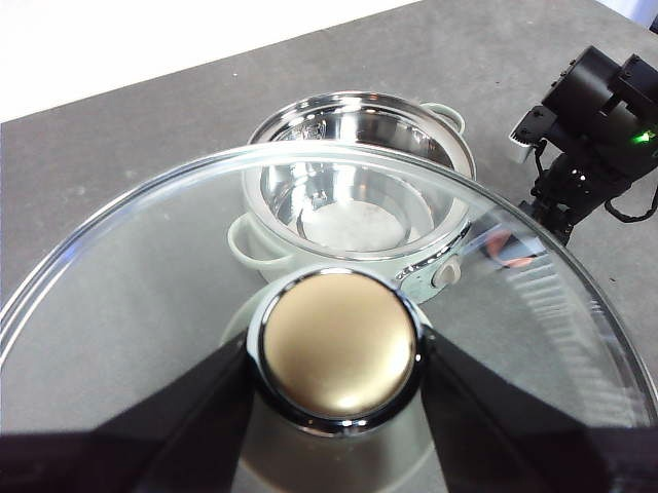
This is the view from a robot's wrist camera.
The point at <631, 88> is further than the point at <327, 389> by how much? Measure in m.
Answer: 0.258 m
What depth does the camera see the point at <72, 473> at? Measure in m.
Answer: 0.052 m
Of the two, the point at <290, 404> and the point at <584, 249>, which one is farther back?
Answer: the point at <584, 249>
